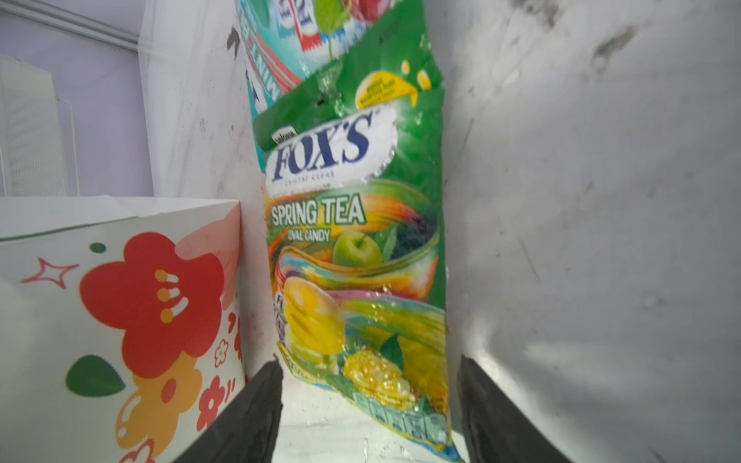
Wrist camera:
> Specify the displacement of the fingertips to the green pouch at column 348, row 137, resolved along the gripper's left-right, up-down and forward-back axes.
0.6 centimetres to the left, then 6.8 centimetres up, then 5.3 centimetres forward
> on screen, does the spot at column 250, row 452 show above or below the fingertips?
below
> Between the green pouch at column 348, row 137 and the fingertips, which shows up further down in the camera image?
the fingertips
